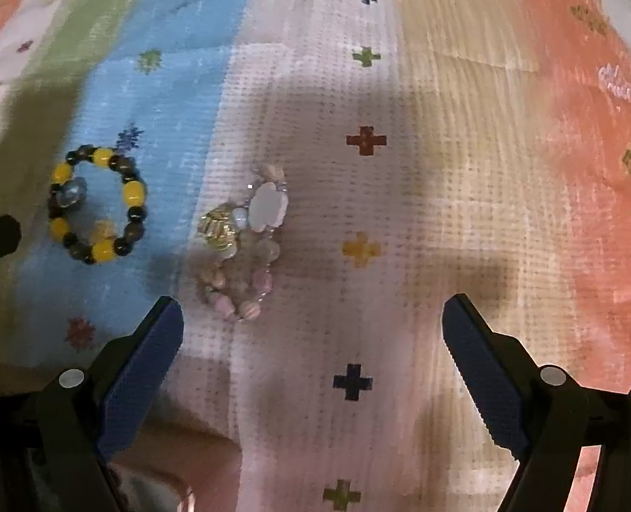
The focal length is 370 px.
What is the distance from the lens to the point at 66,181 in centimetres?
19.0

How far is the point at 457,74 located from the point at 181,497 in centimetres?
23.2

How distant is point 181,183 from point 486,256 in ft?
0.51

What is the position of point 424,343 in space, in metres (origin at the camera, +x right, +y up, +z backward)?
(0.047, -0.039, -0.152)

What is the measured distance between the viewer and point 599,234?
157 millimetres

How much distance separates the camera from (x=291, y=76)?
18.9 centimetres

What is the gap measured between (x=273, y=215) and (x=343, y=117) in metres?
0.07

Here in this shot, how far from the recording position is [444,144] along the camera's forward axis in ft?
0.56

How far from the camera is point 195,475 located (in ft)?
0.35

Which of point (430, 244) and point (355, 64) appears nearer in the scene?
point (430, 244)

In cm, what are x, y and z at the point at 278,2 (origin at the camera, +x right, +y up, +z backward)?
(-2.5, 16.6, -20.3)

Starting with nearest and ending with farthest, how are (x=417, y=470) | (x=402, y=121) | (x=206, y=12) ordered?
(x=417, y=470) → (x=402, y=121) → (x=206, y=12)

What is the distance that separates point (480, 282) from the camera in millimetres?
157

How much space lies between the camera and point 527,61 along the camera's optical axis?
0.597ft

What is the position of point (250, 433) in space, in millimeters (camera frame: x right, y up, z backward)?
(-29, -80, -150)

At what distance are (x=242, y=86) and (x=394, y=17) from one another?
106 millimetres

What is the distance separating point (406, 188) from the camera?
169 mm

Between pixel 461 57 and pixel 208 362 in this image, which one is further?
pixel 461 57

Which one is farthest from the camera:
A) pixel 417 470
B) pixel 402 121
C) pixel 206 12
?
pixel 206 12

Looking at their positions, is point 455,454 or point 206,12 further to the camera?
point 206,12

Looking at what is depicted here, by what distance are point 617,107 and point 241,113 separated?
0.804 feet

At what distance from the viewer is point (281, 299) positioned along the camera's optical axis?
16.2 centimetres

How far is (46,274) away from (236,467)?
0.15m
